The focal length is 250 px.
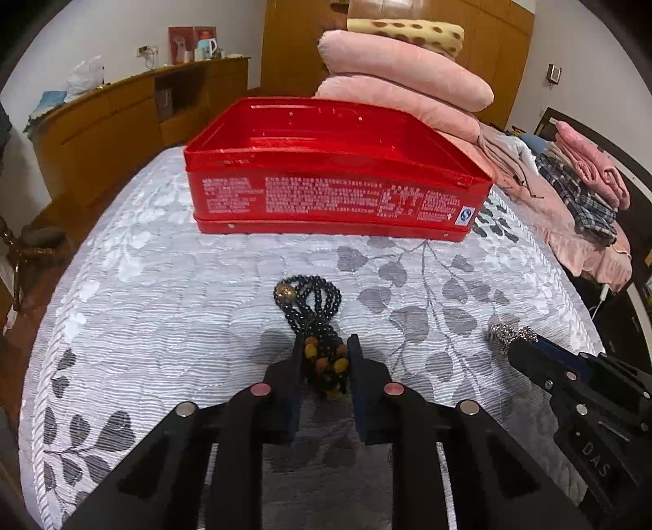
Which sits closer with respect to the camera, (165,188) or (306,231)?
(306,231)

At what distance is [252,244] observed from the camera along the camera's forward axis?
178mm

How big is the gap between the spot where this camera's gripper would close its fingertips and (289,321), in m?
0.024

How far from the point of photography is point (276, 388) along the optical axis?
0.262ft

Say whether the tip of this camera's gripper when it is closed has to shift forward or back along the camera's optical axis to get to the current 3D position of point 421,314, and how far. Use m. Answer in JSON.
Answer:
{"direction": "forward", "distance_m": 0.025}

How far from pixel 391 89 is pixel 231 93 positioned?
1971 millimetres

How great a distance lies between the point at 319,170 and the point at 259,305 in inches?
3.65

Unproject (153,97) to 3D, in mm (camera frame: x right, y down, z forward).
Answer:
(-1107, -1151, 984)

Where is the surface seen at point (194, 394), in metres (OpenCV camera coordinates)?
(-0.067, 0.059, 0.104)

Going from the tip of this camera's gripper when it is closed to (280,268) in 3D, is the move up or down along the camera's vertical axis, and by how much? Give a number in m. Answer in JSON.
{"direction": "up", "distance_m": 0.041}

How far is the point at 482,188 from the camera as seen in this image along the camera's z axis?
0.167m

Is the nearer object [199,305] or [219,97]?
[199,305]

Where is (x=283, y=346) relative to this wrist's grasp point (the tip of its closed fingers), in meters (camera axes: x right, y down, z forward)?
(-0.023, 0.002, 0.000)

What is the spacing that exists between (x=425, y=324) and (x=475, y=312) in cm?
4.8

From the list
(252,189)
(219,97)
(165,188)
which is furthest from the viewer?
(219,97)

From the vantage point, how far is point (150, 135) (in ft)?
3.723

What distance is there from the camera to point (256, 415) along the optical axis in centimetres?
6.5

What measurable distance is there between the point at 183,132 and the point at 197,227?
186.3 centimetres

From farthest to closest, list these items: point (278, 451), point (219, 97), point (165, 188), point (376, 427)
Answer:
point (219, 97) > point (165, 188) > point (278, 451) > point (376, 427)

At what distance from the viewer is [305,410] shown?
10.9 centimetres

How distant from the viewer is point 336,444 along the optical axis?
0.327 feet

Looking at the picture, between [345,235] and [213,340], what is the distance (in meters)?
0.124

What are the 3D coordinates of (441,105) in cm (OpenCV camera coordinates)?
(41.0, -61.4, 67.0)

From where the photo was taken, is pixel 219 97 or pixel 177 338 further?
pixel 219 97

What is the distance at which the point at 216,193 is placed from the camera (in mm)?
154

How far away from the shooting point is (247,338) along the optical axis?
0.428 ft

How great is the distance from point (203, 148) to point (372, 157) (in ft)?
0.435
